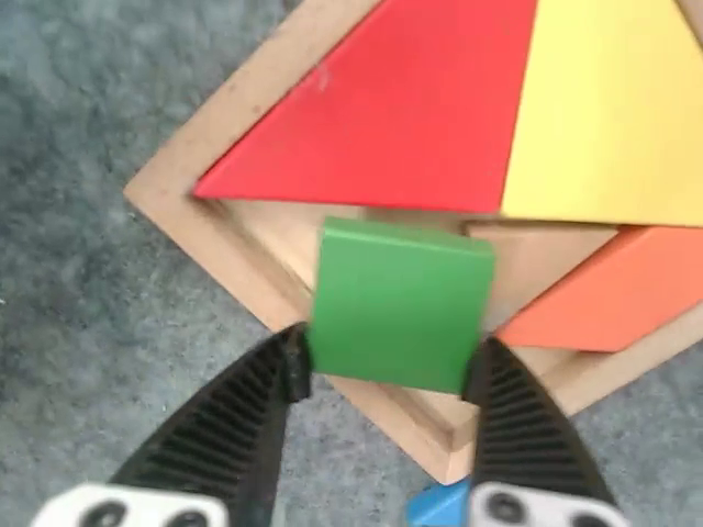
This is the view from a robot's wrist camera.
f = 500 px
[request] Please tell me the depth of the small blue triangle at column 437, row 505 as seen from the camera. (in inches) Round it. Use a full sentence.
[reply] In camera coordinates, the small blue triangle at column 437, row 505 has a depth of 6 in.
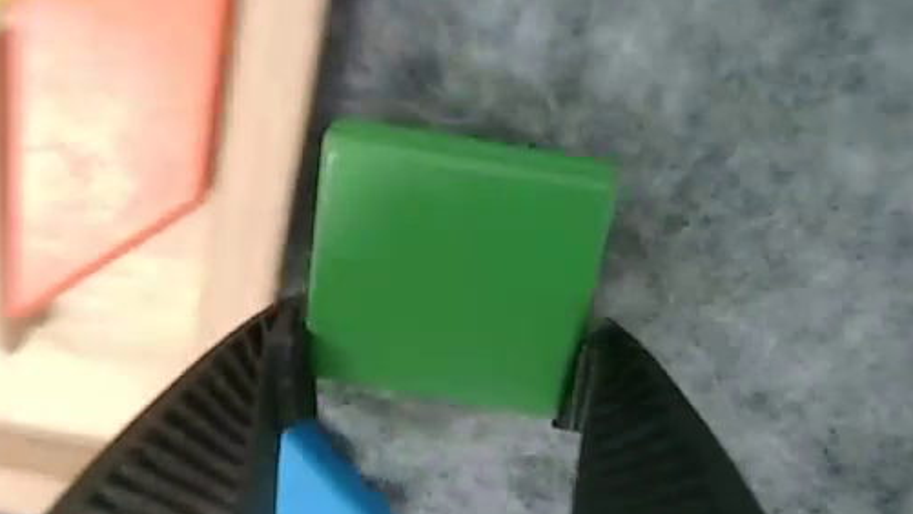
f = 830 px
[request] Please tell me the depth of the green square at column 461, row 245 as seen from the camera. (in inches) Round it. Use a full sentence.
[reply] In camera coordinates, the green square at column 461, row 245 has a depth of 4 in.
